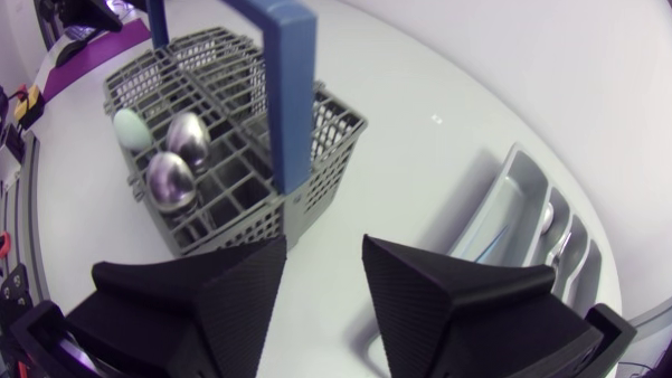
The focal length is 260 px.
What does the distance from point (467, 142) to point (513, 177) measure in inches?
3.88

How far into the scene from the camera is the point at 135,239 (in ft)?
0.666

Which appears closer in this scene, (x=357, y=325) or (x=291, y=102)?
(x=291, y=102)

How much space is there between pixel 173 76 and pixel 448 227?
32.9 centimetres

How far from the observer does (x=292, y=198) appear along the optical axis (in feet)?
0.506

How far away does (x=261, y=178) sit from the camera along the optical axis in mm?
142

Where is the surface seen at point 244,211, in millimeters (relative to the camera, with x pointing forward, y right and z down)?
(131, -49, 13)

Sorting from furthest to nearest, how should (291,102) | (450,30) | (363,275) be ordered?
(450,30) > (363,275) > (291,102)

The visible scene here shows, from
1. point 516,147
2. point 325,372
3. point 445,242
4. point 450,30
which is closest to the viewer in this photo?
point 325,372

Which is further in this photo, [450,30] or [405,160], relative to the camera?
[450,30]

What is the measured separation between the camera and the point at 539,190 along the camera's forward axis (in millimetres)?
297

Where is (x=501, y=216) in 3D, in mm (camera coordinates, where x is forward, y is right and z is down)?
(308, 237, 42)

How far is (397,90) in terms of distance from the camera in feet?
1.353

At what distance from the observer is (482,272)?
65 millimetres

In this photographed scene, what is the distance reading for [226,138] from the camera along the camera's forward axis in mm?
147

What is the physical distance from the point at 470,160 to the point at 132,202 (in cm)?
46.3

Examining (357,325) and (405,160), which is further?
(405,160)

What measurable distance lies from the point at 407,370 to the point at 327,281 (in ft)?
0.524

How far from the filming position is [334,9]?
0.594 m

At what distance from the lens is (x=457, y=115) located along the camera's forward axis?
0.410 metres

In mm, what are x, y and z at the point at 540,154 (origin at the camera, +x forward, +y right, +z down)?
(420, 450, -67)

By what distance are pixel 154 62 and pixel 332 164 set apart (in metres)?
0.200

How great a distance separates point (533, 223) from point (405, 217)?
182 mm
